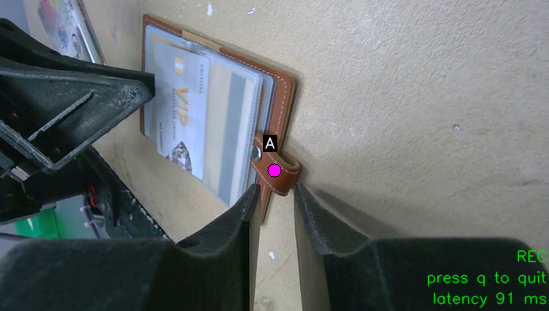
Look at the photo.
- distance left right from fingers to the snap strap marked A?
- Best guess: 0.001 metres to the left.
